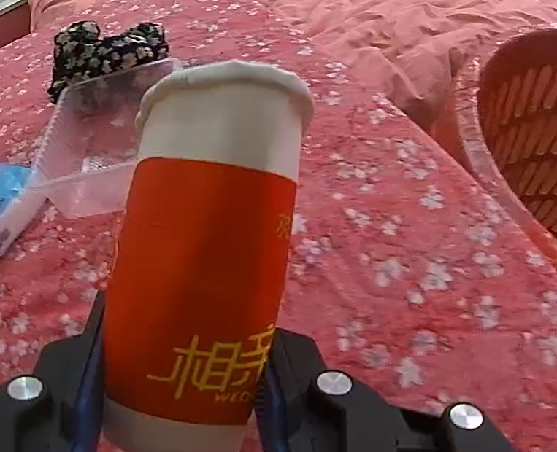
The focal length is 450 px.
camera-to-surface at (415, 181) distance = 0.195m
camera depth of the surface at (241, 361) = 0.088m
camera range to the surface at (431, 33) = 0.733m
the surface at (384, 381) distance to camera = 0.140m
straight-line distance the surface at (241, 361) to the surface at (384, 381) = 0.071m
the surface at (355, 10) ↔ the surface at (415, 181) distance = 0.775m
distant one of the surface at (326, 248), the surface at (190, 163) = the surface at (326, 248)
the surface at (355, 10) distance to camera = 0.841m
